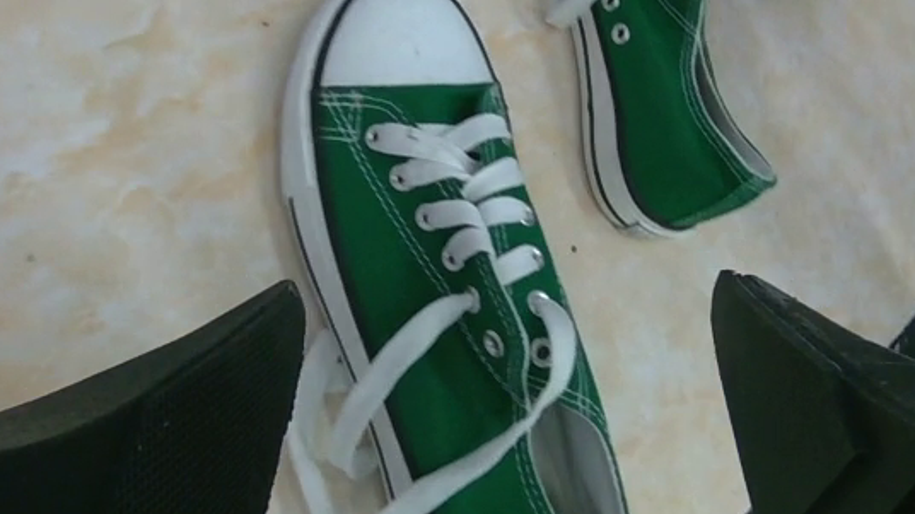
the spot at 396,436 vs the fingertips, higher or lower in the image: lower
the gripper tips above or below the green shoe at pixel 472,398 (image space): above
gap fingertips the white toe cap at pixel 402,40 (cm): 16.0
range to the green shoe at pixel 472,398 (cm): 25.2
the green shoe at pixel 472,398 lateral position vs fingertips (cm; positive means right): -1.6
